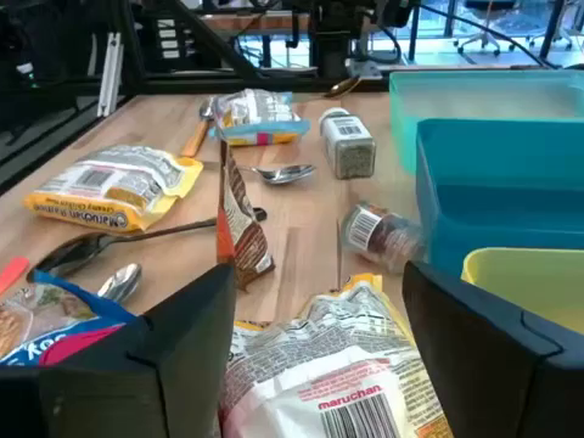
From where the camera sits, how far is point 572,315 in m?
0.24

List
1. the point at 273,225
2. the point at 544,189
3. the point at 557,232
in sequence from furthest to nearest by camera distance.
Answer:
the point at 544,189 → the point at 273,225 → the point at 557,232

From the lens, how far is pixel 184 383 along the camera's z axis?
70 mm

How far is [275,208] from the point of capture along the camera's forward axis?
0.39 metres

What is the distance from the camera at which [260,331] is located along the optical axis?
0.21m

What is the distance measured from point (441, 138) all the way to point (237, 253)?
24.3cm

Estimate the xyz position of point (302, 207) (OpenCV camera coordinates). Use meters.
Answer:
(0.010, -0.011, 0.386)

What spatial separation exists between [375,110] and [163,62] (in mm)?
436

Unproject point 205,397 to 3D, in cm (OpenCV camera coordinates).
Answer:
(-1.8, 3.7, 8.2)

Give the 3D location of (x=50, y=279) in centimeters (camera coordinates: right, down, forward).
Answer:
(-15.5, 3.9, 25.2)

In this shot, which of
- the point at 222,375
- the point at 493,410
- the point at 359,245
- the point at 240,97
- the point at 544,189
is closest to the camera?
the point at 493,410

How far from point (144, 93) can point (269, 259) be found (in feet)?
1.83

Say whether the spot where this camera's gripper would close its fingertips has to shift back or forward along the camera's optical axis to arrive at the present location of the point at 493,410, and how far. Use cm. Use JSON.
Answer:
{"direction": "back", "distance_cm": 4.0}

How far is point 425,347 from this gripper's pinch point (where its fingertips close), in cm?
2.9

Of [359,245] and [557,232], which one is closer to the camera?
[557,232]

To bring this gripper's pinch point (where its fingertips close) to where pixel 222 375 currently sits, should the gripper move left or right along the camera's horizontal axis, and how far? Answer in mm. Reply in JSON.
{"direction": "left", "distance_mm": 27}

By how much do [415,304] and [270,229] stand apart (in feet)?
0.85

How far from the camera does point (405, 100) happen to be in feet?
1.99

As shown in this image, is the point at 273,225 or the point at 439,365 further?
the point at 273,225

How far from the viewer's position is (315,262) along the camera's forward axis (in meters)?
0.32

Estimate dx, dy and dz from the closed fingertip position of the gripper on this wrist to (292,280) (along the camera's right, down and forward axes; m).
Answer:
(-0.010, 0.028, 0.191)

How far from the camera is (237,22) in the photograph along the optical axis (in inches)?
64.79

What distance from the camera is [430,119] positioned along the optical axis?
38.3 cm

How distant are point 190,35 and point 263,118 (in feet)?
1.28

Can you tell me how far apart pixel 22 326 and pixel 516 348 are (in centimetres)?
24.4

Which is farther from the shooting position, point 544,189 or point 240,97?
point 240,97

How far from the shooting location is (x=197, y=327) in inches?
2.97
